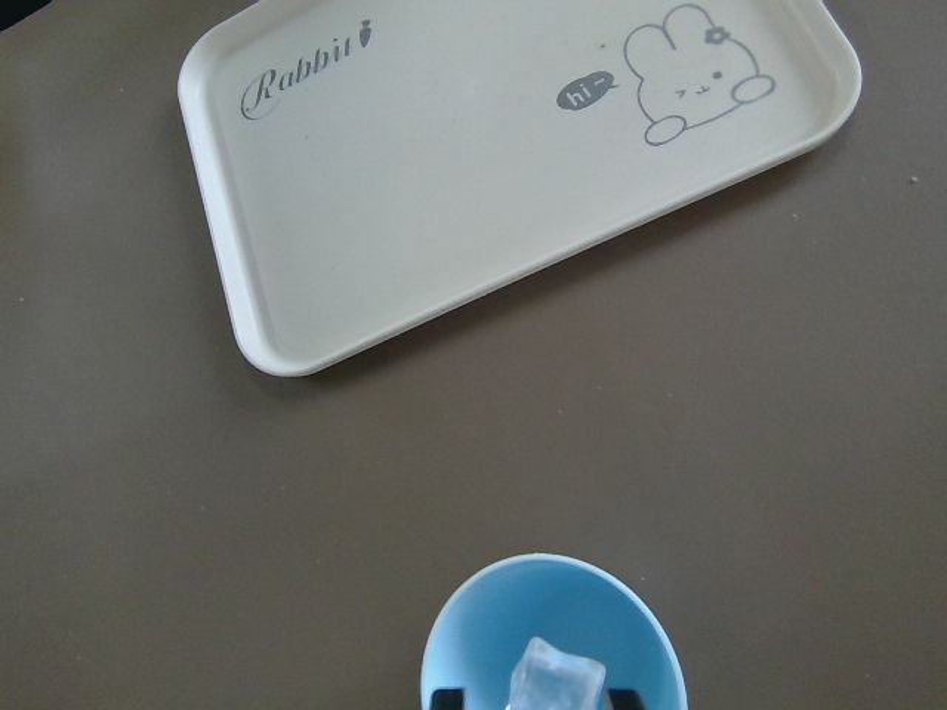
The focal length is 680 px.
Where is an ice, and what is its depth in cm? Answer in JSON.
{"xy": [551, 679], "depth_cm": 20.3}
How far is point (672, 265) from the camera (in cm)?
29.8
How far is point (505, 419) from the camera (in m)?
0.30
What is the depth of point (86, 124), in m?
0.42
